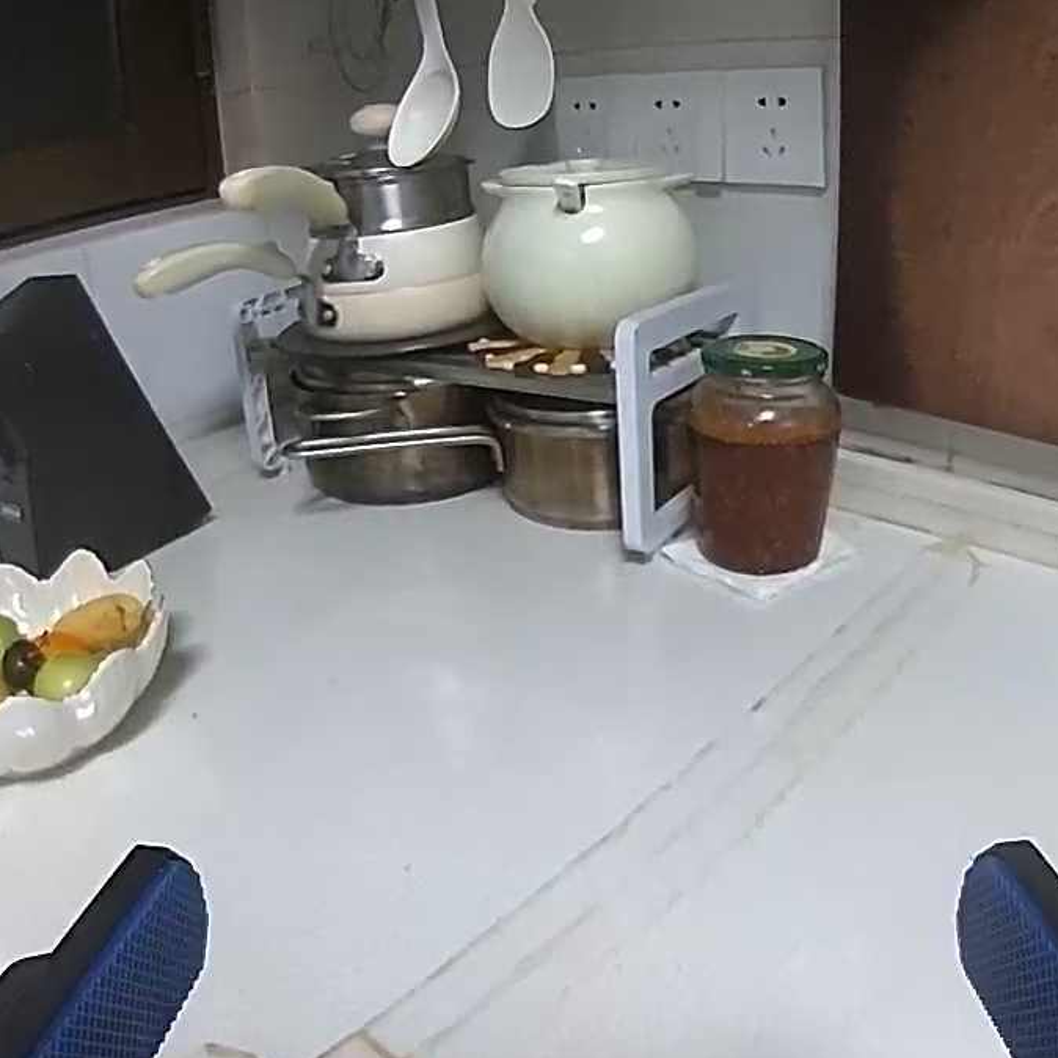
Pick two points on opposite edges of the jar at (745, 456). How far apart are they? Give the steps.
Real size ≈ 9.1 cm
Endpoints: (694, 456), (835, 456)
Size in pixels = 835 - 694 = 141 px
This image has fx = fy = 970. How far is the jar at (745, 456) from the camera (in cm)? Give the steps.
Depth = focal length × real size / size in pixels = 970 × 9.1 / 141 = 62.6 cm
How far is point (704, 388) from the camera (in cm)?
61.5
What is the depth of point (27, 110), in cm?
67.7
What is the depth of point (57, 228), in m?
0.736
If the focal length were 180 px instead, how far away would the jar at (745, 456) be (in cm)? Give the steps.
Depth = focal length × real size / size in pixels = 180 × 9.1 / 141 = 11.6 cm
